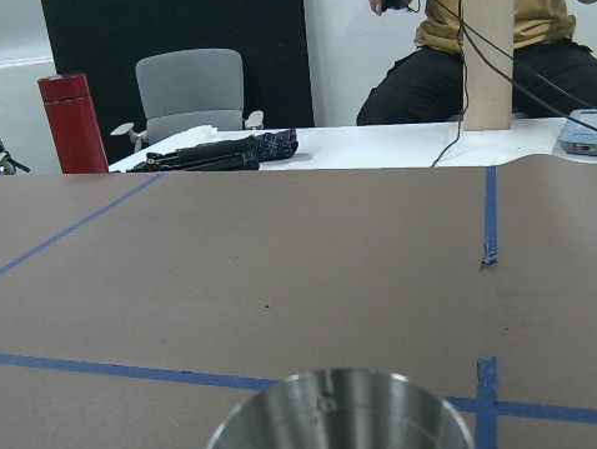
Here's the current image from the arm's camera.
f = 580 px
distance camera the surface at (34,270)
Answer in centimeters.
That's 50.0 centimeters.
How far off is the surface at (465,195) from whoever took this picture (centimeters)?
55.4 centimeters or so.
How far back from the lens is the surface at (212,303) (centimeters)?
I'd say 40.8 centimeters.
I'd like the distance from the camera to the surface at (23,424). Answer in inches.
Depth: 12.0 inches.
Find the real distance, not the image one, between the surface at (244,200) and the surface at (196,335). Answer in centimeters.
Roughly 26.3 centimeters.
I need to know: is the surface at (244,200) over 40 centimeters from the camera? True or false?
true
